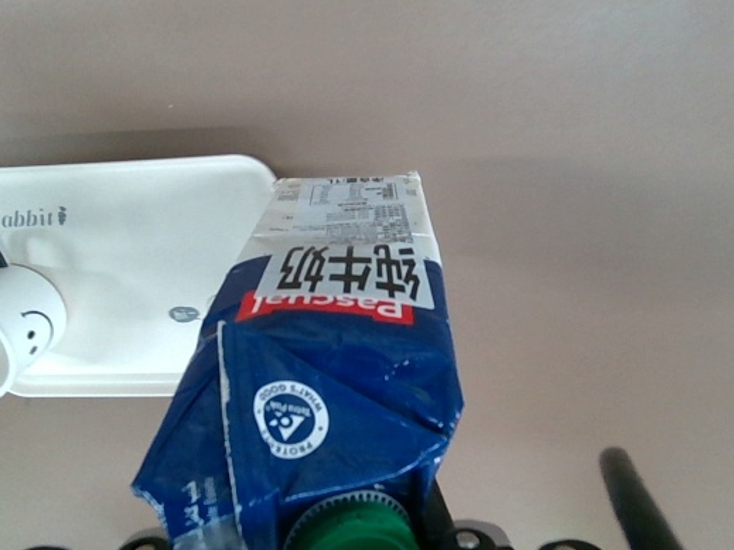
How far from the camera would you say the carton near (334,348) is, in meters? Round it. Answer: 0.13 meters.
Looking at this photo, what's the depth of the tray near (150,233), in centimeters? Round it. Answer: 46 centimeters.
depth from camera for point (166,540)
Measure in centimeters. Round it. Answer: 11 centimeters.
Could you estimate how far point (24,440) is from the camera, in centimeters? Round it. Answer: 56 centimeters.
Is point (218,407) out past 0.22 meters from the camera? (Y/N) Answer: N.
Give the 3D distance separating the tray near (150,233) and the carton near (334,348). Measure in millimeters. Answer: 380 millimeters.
